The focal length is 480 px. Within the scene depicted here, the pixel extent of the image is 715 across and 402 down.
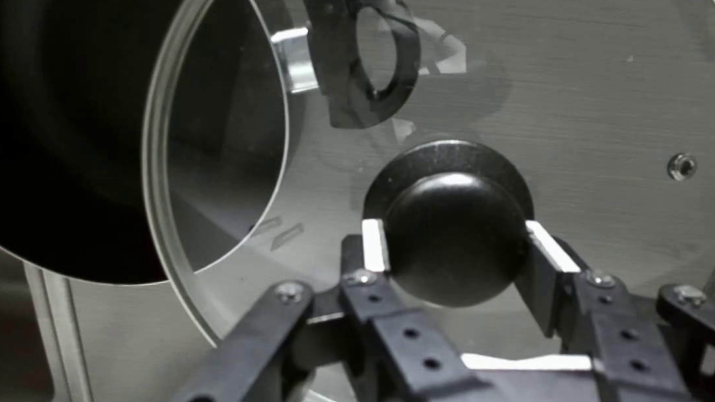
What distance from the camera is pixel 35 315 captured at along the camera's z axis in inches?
19.99

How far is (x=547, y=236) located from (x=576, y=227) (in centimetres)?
28.1

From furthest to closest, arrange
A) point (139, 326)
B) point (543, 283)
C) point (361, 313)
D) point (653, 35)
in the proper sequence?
point (139, 326) > point (653, 35) > point (543, 283) > point (361, 313)

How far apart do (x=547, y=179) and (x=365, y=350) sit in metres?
0.32

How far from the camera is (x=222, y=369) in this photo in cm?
9.3

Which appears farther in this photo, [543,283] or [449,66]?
[449,66]

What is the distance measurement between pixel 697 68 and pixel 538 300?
0.30 meters

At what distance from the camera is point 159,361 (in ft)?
1.71

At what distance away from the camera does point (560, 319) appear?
134 mm

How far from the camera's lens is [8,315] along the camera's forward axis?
0.51m

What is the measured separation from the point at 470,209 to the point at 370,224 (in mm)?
33

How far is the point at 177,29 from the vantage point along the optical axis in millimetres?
184

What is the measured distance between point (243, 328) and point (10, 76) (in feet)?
1.29

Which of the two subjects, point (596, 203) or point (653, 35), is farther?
point (596, 203)

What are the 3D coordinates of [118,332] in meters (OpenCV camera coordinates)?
(-0.251, 0.139, 0.507)

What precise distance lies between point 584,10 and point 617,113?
8.2 centimetres

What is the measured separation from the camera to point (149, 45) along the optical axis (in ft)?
1.21

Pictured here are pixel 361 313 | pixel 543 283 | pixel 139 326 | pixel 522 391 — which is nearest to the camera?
pixel 522 391

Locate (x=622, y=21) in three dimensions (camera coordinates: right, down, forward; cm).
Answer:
(18.4, -12.4, 33.1)

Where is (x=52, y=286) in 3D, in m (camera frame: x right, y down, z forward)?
(-0.306, 0.086, 0.486)

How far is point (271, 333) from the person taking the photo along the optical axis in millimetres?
103

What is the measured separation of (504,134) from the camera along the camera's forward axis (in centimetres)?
37.3

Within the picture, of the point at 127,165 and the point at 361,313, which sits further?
the point at 127,165
